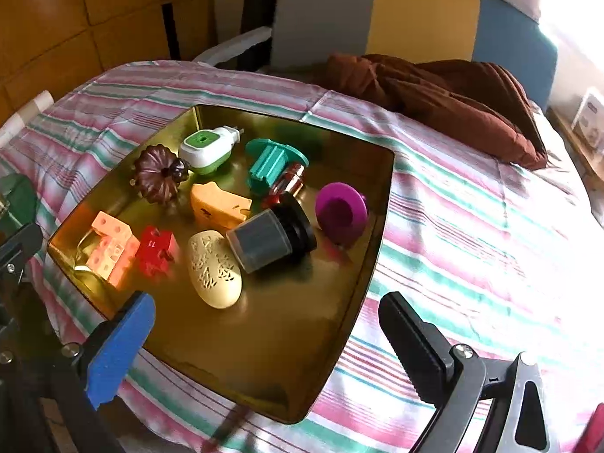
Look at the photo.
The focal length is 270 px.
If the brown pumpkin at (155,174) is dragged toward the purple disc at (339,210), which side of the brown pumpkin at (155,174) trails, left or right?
left

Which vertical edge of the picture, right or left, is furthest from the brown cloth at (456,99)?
left

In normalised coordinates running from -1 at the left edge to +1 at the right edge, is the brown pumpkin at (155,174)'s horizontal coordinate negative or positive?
negative

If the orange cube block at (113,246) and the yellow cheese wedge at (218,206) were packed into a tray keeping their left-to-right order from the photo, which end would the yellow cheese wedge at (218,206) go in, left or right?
right

